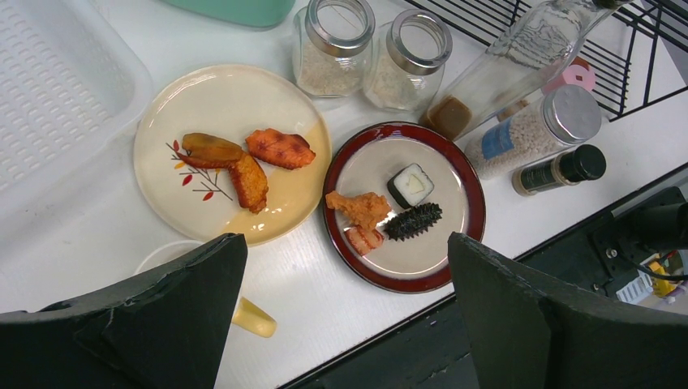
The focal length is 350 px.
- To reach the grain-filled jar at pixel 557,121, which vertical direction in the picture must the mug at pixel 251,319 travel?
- up
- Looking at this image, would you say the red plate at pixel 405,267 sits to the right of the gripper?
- yes
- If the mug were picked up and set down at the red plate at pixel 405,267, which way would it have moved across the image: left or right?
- right
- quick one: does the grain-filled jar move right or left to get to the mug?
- left
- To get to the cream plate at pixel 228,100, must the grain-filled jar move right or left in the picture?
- left
